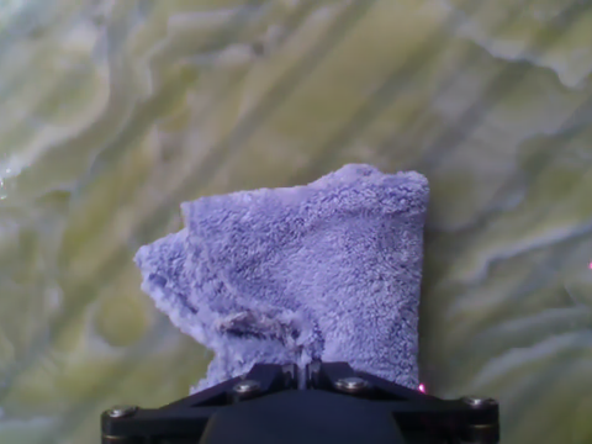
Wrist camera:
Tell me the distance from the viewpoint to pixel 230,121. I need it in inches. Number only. 11.2
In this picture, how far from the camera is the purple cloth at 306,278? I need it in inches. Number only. 9.0
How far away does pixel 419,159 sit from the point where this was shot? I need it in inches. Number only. 11.1
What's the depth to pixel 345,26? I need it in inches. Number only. 11.1
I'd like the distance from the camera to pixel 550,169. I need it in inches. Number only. 11.0
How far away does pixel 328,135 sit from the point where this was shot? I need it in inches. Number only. 11.2
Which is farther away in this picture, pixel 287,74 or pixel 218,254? pixel 287,74
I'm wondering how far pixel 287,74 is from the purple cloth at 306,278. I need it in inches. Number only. 4.4
